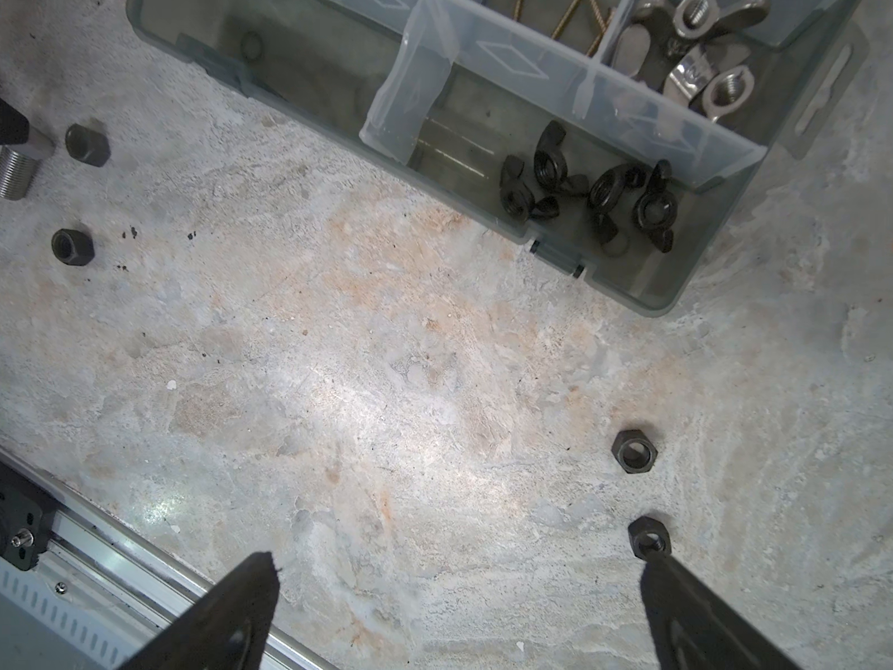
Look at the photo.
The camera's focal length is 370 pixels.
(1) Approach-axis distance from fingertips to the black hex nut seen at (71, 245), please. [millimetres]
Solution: 209 millimetres.
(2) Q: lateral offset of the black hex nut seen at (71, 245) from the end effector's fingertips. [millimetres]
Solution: Approximately 265 millimetres to the left.
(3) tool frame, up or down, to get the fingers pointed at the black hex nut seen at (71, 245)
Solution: The gripper should go up.
